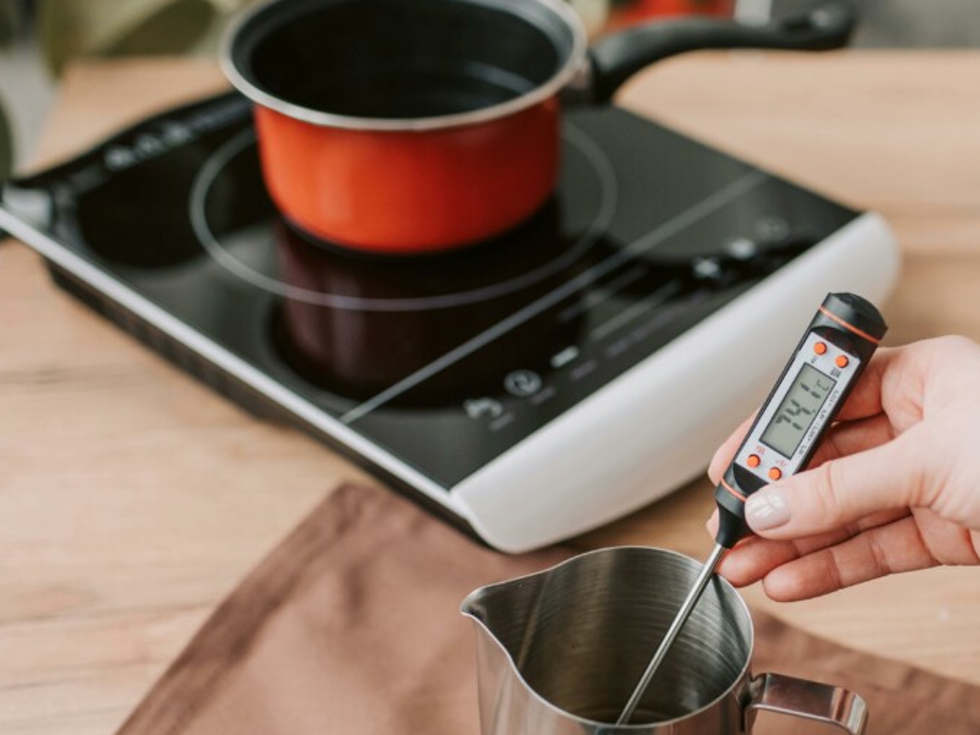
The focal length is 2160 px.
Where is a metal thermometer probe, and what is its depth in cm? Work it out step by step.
Pixel: (782, 433)
Opposite edges: (615, 721), (862, 299)
Size in the image = sqrt((862 - 615)**2 + (721 - 299)**2) = 489 px
Physical size ~ 17.0 cm
Depth = focal length * physical size / size in the image = 2160 * 17.0 / 489 = 75.1 cm
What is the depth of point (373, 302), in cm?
92.8
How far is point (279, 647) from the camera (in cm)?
81.4
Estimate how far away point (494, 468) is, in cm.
84.0
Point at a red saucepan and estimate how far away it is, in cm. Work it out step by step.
Pixel: (442, 93)
Opposite edges: (256, 124), (853, 20)
Size in the image = sqrt((853 - 256)**2 + (124 - 20)**2) = 606 px
Physical size ~ 26.7 cm
Depth = focal length * physical size / size in the image = 2160 * 26.7 / 606 = 95.2 cm
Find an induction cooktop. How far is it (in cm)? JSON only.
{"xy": [468, 329], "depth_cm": 91.7}
